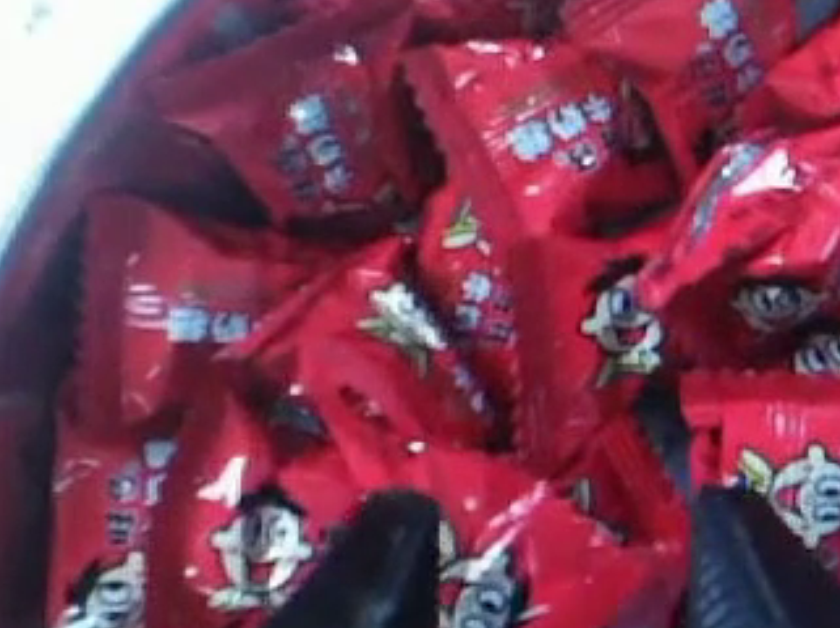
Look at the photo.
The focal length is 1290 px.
(1) If this photo were flipped vertically, which side would the red candy at pixel column 689, row 17 be on, left or right?
Solution: right
(2) Which side edge, right or left, would the red candy at pixel column 689, row 17 leave the frame through if it took the shortest horizontal path out?
Solution: right
